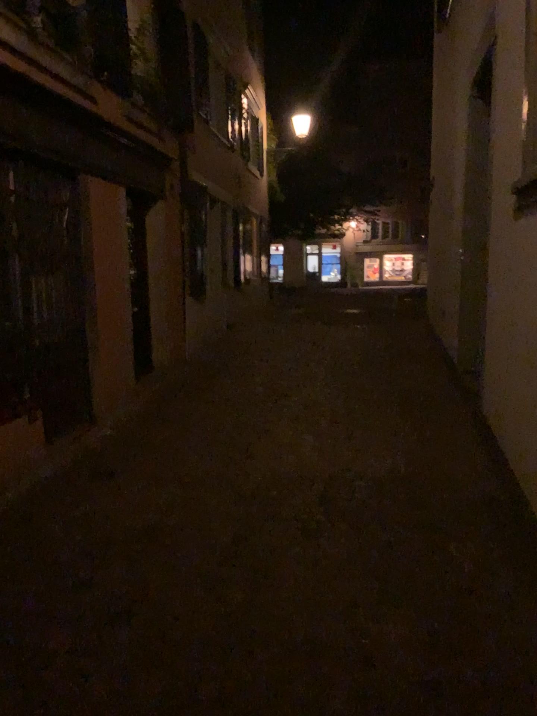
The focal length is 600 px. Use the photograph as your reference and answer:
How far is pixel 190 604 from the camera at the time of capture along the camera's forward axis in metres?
2.72

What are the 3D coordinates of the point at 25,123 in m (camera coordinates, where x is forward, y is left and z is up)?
(4.01, 1.62, 1.51)

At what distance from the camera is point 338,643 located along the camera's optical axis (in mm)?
2400

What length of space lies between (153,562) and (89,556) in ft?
1.14

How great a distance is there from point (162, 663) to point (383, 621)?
3.01 feet

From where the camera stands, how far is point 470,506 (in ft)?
11.6

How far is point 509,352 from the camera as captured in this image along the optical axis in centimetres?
383

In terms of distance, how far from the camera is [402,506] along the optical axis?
3.58 m

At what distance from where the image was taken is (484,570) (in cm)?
285

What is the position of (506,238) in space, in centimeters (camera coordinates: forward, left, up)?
(395, -157, 74)

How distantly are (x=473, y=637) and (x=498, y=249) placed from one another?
2.65 m

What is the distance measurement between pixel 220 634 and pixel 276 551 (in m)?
0.71

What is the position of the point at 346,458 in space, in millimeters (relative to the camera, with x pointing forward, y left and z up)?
(4379, -578, -790)

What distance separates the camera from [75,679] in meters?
2.26

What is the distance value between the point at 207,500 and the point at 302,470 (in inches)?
30.2

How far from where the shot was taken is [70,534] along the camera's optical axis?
11.0 feet

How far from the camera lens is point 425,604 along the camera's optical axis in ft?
8.58
